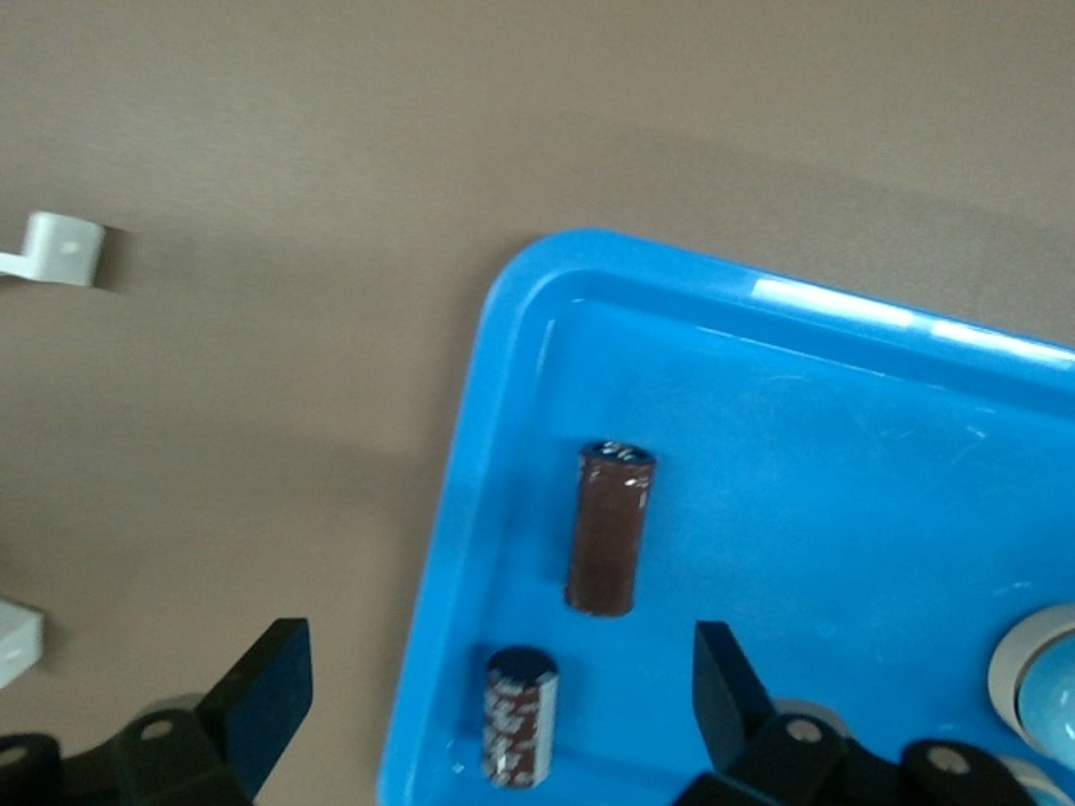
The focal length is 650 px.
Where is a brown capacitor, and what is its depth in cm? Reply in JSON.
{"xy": [610, 528], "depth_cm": 23.7}
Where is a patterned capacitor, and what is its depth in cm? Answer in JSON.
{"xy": [521, 719], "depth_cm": 25.0}
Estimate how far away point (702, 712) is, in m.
0.140
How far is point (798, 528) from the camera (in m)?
0.264
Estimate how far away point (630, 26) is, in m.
0.233
